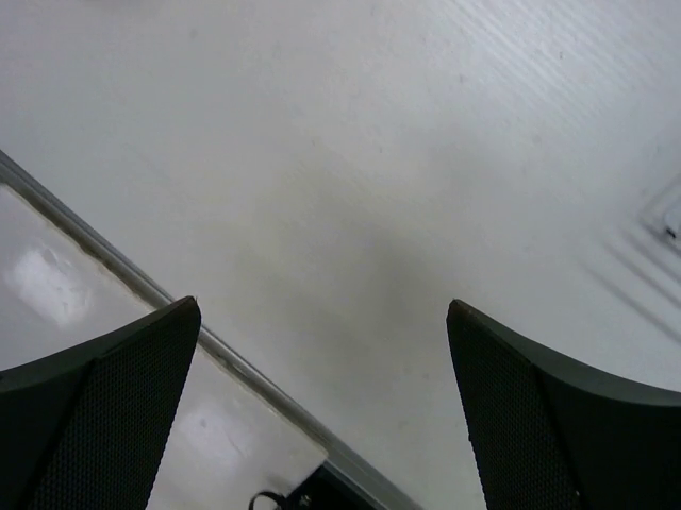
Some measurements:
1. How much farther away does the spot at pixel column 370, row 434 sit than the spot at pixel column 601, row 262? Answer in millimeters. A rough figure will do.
86mm
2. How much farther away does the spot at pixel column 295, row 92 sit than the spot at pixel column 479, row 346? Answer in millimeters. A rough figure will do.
197mm
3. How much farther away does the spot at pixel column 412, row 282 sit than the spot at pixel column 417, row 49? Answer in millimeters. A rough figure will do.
45mm
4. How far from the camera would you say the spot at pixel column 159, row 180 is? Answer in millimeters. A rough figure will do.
360mm
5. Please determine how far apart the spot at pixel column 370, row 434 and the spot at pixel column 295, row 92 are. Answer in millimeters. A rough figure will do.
297mm
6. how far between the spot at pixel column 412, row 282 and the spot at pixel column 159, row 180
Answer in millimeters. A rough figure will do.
233mm
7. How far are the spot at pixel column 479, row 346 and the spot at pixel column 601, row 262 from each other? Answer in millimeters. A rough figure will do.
230mm
